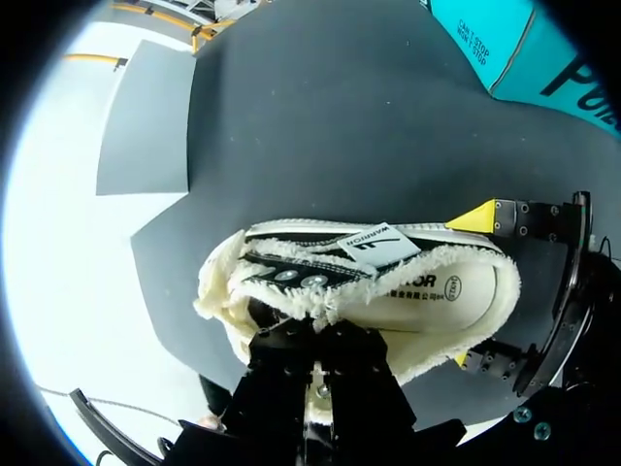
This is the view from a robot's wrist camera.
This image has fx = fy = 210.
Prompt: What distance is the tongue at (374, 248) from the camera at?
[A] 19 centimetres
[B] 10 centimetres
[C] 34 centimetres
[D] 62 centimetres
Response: B

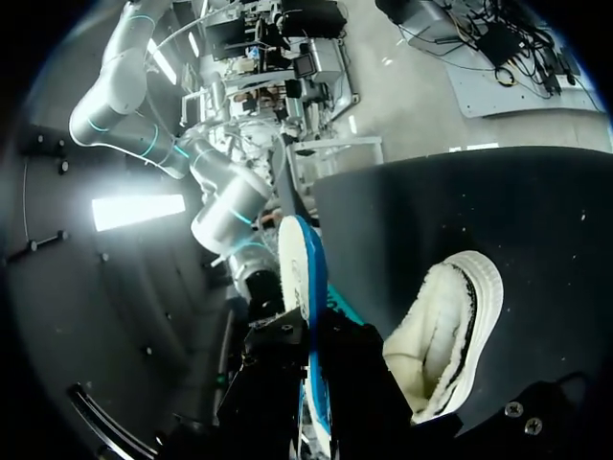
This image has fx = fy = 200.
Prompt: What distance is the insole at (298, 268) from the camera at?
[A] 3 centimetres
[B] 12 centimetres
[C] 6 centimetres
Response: B

